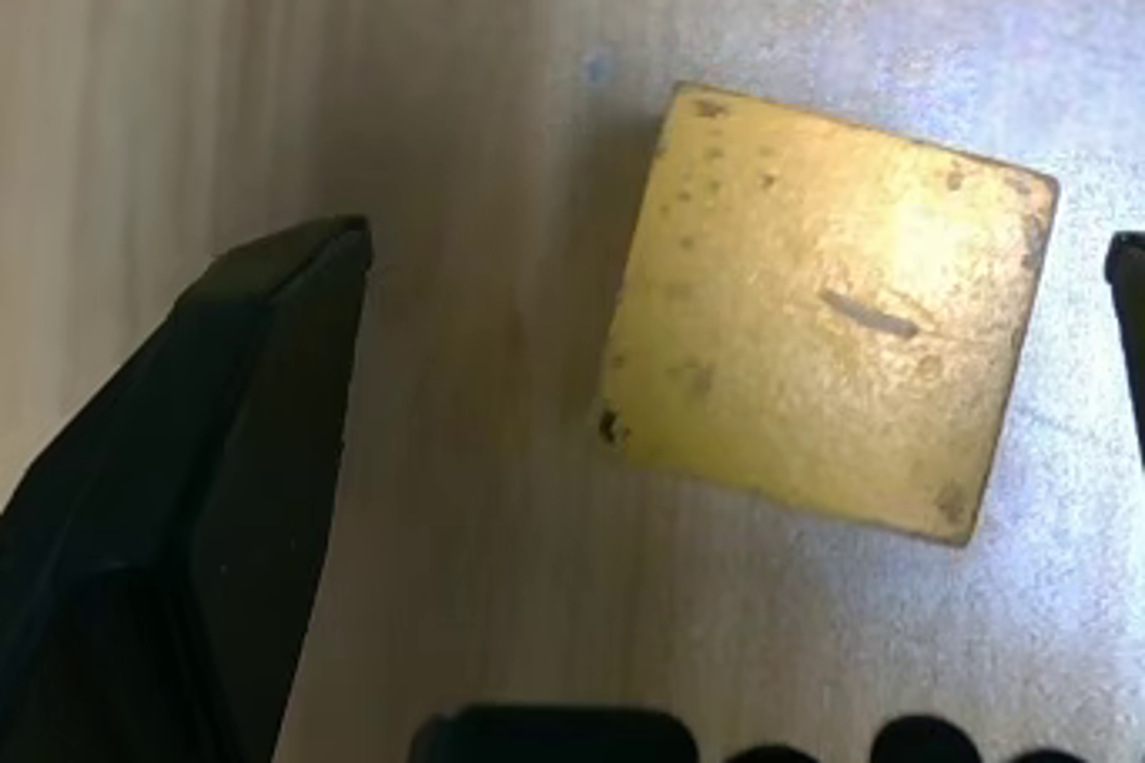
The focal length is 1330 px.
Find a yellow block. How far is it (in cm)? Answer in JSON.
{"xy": [831, 272], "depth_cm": 12.1}
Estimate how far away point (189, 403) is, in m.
0.09
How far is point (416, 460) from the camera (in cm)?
16.3
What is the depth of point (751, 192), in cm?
12.2
